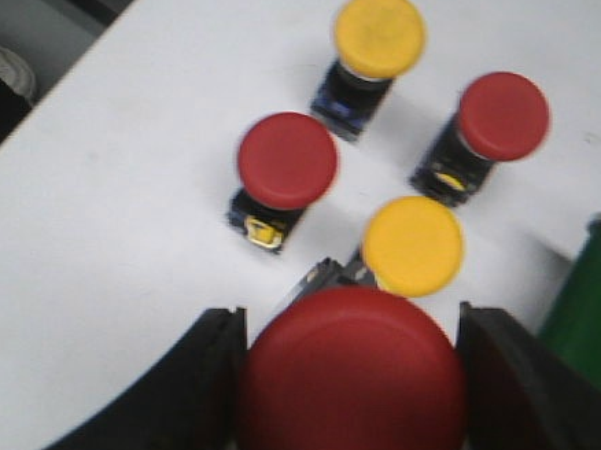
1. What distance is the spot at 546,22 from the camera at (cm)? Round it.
Approximately 35 cm.
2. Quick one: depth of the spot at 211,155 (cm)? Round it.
Approximately 32 cm.
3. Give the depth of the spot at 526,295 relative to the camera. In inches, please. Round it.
Approximately 12 in.
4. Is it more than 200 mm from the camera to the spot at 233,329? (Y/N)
N.
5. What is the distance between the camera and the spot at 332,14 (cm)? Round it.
Approximately 34 cm.
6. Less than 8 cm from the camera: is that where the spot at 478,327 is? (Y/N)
N.
